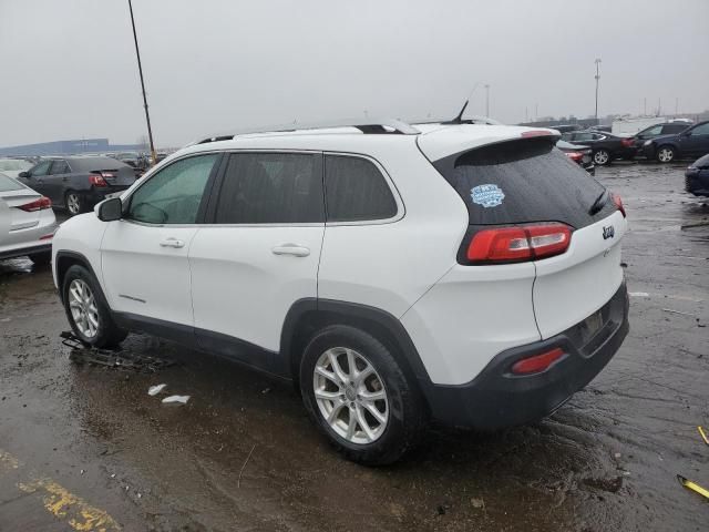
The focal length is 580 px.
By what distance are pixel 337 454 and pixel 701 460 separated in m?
1.91

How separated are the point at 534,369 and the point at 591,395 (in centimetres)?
147

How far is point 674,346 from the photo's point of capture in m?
4.45

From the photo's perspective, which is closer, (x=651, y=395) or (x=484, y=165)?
(x=484, y=165)

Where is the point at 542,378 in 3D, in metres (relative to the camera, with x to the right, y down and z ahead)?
(0.84, 0.50, 2.57)

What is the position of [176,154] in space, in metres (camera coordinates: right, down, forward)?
(-1.24, -0.78, 4.03)

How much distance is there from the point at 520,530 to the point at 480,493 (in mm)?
301

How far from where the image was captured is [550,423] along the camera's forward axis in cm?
344

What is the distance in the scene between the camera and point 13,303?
22.6ft

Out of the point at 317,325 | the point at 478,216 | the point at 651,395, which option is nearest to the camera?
the point at 478,216

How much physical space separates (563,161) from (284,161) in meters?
1.58

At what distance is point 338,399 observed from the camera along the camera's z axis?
3.11 metres

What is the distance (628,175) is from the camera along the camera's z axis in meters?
19.4

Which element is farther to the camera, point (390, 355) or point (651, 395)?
point (651, 395)

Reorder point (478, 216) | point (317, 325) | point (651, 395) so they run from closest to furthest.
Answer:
point (478, 216), point (317, 325), point (651, 395)

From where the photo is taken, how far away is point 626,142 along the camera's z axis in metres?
23.8

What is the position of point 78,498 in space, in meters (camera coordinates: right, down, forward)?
(-1.42, 1.19, 2.96)

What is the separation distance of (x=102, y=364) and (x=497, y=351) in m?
3.48

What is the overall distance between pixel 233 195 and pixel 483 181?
1641 millimetres

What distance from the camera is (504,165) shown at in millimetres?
2805

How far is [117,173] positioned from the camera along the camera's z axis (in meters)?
14.7

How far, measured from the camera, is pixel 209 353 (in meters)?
3.82
